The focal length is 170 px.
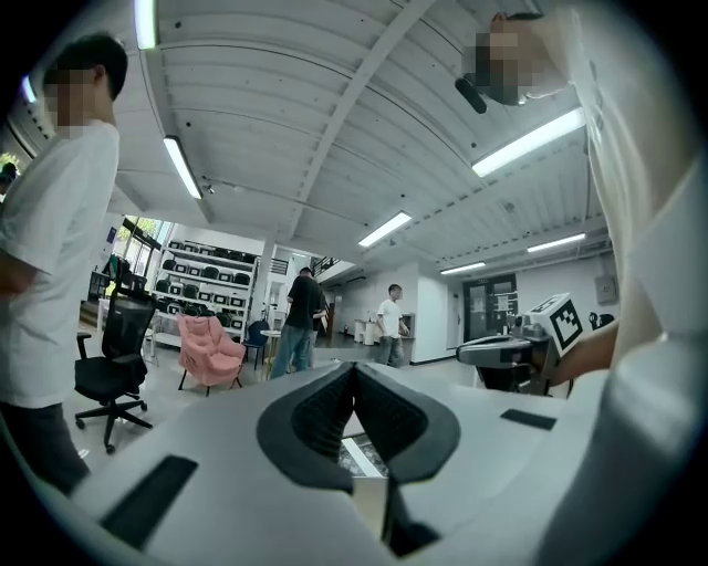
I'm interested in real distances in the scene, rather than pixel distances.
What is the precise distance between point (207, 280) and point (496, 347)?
3732 millimetres

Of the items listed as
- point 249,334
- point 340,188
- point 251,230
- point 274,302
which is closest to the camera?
point 340,188

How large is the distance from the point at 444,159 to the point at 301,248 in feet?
11.057

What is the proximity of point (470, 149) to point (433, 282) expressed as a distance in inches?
147.18

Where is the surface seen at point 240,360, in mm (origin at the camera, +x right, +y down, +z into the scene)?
(-1298, 902, 1624)

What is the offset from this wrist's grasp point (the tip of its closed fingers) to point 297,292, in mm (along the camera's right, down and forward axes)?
(-717, 63, 1957)

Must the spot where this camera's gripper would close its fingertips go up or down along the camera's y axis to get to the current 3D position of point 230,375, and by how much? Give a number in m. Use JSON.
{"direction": "down", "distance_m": 0.969}

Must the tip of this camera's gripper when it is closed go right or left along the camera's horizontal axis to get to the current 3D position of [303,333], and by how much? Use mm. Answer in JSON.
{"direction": "left", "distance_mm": 637}

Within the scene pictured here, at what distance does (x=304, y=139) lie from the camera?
1.487 m

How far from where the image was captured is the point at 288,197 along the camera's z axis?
7.786ft

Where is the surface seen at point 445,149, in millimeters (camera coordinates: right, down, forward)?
(1029, -1490, 1422)

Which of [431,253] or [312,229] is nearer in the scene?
[312,229]

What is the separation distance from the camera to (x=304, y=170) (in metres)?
1.943

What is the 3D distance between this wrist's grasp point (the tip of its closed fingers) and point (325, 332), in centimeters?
606.0

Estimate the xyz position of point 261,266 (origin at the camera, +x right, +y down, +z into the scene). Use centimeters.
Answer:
(-202.9, -36.6, 345.1)

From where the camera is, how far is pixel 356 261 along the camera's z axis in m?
4.619

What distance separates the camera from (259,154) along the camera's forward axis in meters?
1.621

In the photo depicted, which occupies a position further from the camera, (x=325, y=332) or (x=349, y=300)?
(x=349, y=300)

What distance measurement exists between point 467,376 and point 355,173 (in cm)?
427.1

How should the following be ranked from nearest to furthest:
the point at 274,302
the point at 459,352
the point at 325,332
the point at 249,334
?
the point at 459,352, the point at 249,334, the point at 325,332, the point at 274,302

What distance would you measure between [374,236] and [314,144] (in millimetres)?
1665

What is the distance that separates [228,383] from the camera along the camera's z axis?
5.708ft

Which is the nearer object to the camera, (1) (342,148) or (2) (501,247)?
(1) (342,148)

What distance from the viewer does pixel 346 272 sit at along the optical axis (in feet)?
17.728

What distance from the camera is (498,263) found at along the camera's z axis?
12.598 feet

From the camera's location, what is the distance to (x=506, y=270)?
4216 mm

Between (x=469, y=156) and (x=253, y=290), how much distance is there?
4.271 m
